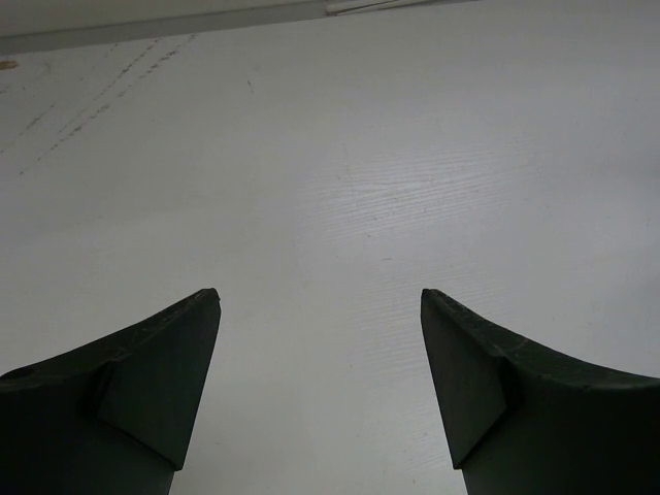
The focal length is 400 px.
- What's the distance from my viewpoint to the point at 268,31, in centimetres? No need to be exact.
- 43 centimetres
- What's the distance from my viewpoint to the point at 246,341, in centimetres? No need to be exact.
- 40 centimetres
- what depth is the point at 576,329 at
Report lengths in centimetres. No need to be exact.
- 44 centimetres
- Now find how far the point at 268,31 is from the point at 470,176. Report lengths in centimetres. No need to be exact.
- 27 centimetres
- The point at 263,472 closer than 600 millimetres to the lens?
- yep
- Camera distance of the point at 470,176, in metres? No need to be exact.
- 0.44 metres
